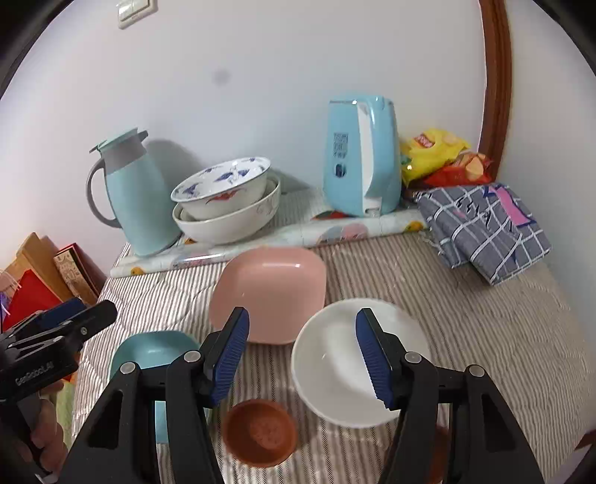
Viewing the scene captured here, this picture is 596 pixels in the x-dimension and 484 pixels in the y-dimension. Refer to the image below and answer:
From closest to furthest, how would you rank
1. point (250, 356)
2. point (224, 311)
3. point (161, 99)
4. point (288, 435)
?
point (288, 435), point (250, 356), point (224, 311), point (161, 99)

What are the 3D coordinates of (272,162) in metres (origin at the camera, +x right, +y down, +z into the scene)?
(-0.062, -0.188, 0.440)

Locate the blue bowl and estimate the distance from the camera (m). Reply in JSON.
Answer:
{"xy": [157, 350], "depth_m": 0.230}

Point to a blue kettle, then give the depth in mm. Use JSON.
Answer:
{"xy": [361, 156], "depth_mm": 309}

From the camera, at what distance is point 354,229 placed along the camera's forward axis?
33.6 centimetres

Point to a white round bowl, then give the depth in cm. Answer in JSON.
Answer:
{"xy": [346, 369], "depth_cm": 20.7}

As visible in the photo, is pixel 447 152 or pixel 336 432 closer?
pixel 336 432

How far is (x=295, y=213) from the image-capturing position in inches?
16.76

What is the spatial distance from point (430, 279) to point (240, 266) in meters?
0.272

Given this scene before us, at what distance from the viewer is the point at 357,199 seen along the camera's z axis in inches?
14.04

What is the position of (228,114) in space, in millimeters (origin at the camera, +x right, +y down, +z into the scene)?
(-140, -263, 360)

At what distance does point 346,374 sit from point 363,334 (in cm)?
13.4

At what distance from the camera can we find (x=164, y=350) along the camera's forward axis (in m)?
0.231

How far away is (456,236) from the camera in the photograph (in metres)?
0.270

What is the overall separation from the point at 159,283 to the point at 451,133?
2.062ft

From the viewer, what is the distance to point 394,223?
337 millimetres

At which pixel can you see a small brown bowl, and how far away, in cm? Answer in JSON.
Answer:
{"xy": [261, 432], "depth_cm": 17.4}

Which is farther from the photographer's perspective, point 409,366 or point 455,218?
point 455,218

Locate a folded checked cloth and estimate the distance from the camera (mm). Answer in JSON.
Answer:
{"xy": [484, 227], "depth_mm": 287}

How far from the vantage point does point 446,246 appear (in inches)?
11.50

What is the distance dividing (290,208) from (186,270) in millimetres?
224

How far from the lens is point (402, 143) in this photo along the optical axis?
16.81 inches
